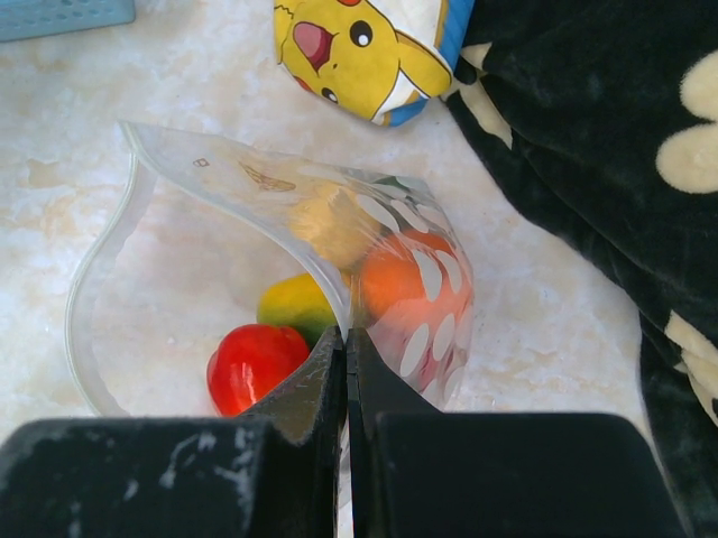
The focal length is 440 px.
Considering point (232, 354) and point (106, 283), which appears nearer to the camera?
point (232, 354)

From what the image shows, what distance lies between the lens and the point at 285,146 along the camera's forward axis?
1.353ft

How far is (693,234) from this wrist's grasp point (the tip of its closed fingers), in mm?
253

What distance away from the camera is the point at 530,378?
15.16 inches

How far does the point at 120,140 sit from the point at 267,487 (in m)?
0.460

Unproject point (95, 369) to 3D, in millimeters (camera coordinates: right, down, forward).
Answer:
(-230, 85, 382)

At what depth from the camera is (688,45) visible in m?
0.247

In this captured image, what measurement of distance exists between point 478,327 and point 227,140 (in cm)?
28.2

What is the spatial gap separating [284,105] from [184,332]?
9.05 inches

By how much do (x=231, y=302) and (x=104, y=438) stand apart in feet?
1.218

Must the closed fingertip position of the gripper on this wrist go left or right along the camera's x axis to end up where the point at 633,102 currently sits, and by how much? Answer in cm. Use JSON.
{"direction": "right", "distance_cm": 17.8}

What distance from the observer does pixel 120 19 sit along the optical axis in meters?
0.420

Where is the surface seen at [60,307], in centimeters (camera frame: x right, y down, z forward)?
(-26.8, 3.1, 38.9)

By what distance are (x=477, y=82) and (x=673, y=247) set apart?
0.228m

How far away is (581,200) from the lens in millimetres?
342

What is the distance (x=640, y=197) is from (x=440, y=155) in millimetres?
174

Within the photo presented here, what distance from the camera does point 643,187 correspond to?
29.3 cm

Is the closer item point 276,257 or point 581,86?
point 581,86

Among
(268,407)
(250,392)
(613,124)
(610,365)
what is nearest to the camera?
(268,407)

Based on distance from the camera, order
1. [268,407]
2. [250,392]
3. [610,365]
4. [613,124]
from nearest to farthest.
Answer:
[268,407], [250,392], [613,124], [610,365]

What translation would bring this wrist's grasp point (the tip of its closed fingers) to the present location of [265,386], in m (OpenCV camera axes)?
(-0.045, 0.039, 0.080)

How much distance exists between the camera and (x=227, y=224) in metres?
0.402

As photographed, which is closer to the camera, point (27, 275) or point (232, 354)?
point (232, 354)

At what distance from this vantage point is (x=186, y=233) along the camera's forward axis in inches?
15.75

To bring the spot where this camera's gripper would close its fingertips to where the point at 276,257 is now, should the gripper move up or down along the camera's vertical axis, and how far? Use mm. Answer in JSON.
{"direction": "up", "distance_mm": 34}

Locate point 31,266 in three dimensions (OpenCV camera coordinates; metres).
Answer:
(-0.297, -0.006, 0.395)

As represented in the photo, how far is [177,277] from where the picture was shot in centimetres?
39.4
